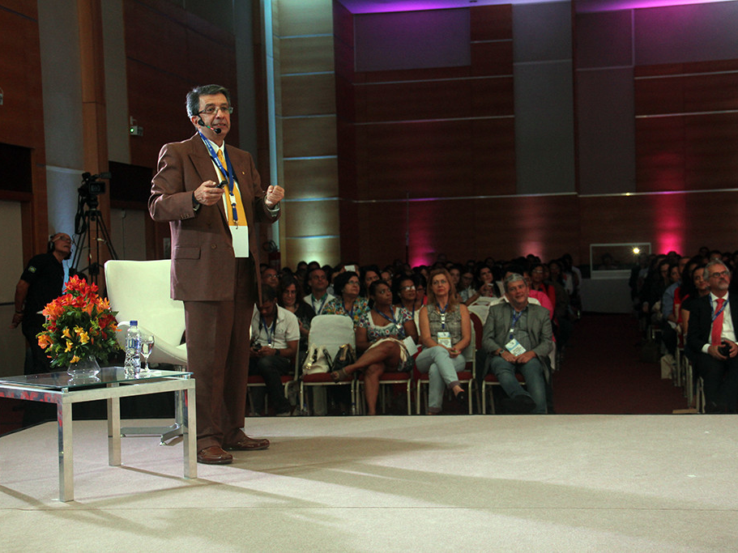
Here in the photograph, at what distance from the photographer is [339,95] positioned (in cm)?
1404

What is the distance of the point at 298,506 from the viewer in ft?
8.85

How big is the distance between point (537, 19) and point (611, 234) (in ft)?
13.5

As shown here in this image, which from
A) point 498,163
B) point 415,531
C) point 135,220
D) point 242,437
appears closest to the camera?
point 415,531

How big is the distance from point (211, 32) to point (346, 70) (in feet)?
12.7

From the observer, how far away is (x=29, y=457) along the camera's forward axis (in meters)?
3.64

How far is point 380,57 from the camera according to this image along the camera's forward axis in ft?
49.1

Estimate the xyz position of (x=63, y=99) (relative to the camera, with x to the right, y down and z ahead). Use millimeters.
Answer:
(-2929, -1694, 7752)

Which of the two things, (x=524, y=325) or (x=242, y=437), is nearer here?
(x=242, y=437)

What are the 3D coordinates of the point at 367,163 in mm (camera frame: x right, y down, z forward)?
(-30, -2143, 15189)

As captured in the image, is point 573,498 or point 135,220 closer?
point 573,498

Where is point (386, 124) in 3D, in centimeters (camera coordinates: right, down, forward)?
(34, -286, 1507)

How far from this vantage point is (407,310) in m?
6.06

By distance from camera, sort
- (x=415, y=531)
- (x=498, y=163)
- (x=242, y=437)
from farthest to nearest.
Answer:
(x=498, y=163) > (x=242, y=437) > (x=415, y=531)

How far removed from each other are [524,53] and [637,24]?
2215 millimetres

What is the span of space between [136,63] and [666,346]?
6406mm

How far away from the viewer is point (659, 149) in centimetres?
1467

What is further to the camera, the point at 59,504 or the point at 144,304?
the point at 144,304

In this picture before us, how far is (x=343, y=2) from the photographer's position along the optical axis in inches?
559

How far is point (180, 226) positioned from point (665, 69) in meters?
13.3

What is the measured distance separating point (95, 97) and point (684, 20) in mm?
10965

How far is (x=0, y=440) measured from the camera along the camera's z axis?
4.01 metres

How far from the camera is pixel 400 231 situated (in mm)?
15009
